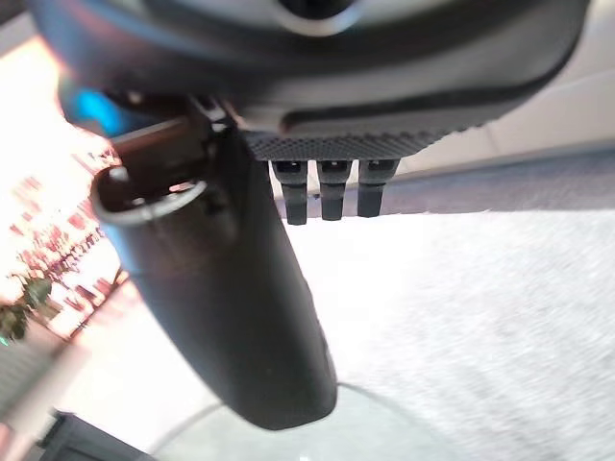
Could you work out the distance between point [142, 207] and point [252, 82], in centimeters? About 2.9 cm
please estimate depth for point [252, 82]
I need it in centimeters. About 4.8 cm
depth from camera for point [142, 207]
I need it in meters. About 0.052 m
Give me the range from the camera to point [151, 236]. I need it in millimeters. About 52 mm
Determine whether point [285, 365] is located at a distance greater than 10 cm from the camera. No
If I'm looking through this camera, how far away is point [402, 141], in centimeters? About 6.8 cm
